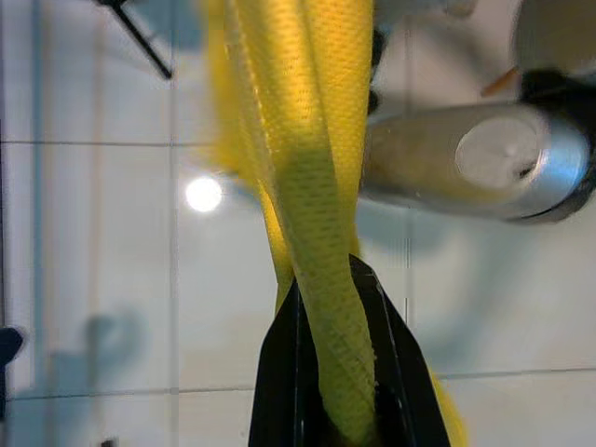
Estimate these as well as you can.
depth of the spot at pixel [335, 247]	6 cm.
the spot at pixel [332, 211] / the spot at pixel [75, 402] distance	99 cm.
the spot at pixel [332, 211]-the spot at pixel [422, 66] closer to camera	The spot at pixel [332, 211].
